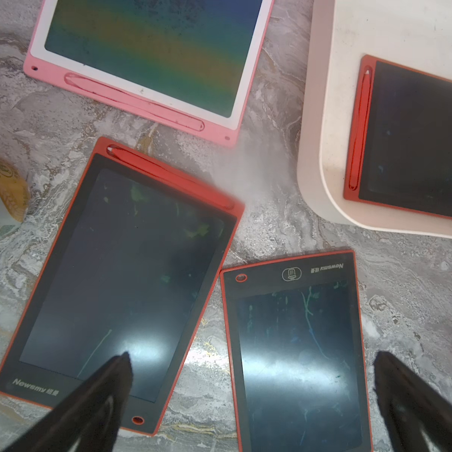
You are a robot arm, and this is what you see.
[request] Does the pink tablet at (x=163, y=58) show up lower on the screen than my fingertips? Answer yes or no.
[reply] No.
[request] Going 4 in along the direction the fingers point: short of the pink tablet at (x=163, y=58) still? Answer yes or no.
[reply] Yes
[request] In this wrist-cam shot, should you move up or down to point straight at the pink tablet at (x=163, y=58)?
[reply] Up, in its own frame.
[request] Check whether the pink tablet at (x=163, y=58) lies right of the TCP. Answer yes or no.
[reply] No
